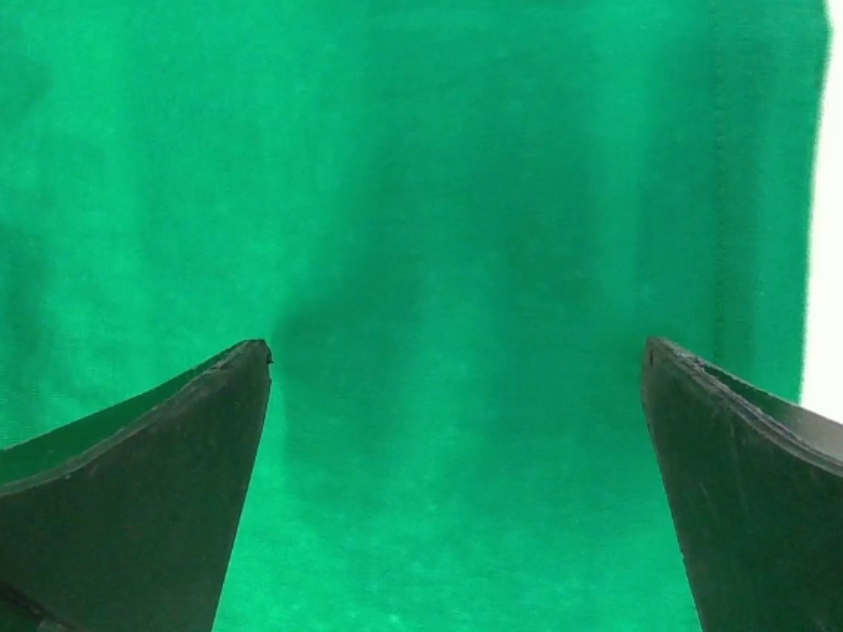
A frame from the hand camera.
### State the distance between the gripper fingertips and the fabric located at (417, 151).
1.9 inches

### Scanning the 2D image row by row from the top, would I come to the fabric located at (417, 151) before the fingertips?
yes

